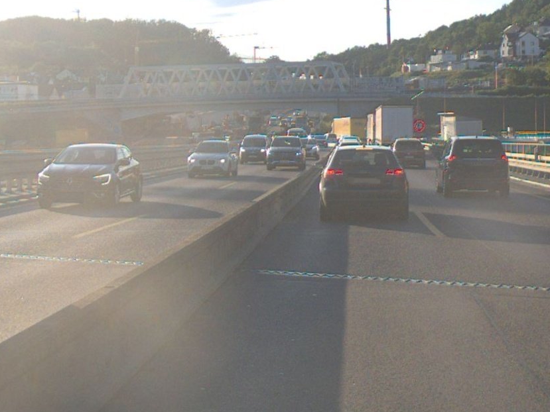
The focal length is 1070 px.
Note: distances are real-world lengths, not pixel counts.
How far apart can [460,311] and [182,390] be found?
3.44 meters

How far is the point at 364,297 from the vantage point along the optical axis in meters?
10.5

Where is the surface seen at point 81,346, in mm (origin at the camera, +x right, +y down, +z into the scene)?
(-1035, 719, 5985)

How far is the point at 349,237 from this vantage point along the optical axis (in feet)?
55.6

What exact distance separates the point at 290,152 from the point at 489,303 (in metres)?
47.1

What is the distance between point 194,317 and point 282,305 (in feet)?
3.50

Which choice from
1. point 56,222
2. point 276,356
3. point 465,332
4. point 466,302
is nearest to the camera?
point 276,356

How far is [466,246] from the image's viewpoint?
15.5 meters

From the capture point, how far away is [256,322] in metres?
9.31

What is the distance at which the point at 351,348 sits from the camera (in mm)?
8021

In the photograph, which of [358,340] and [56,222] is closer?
[358,340]

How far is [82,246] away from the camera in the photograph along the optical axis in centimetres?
1652

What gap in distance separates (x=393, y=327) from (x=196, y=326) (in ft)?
5.39

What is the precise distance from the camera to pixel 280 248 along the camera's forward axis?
15.6m

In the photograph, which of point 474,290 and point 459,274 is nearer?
point 474,290

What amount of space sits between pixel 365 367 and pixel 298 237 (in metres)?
9.91

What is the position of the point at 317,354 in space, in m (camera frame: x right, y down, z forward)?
(0.31, 1.03, 7.85)

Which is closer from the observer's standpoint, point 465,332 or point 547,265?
point 465,332

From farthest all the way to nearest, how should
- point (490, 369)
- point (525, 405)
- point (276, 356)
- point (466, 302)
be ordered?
1. point (466, 302)
2. point (276, 356)
3. point (490, 369)
4. point (525, 405)

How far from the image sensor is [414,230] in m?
18.2

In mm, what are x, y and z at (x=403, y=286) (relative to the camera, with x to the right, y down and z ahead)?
(1334, 804, 11141)

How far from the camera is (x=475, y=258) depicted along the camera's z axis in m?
13.7

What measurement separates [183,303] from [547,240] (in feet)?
27.9
